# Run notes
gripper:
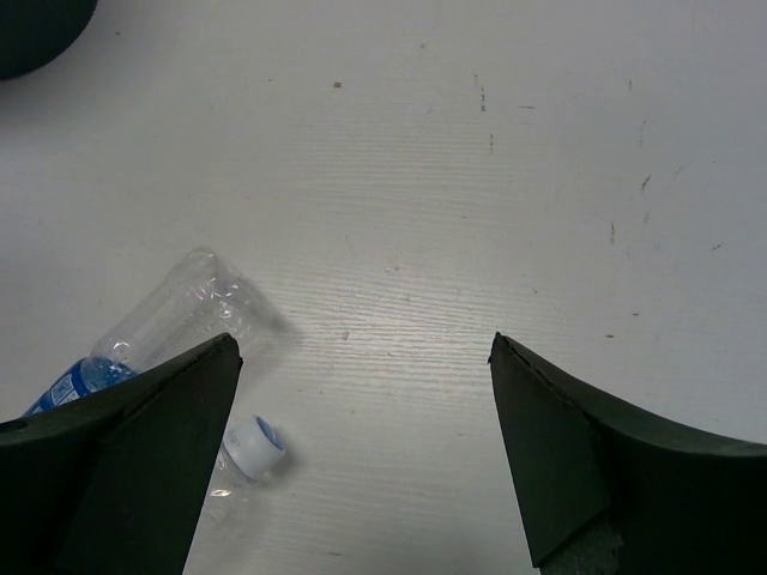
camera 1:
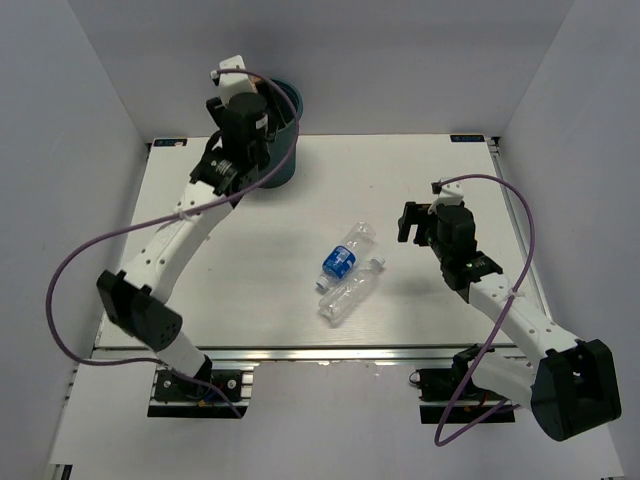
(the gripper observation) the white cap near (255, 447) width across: 32 millimeters
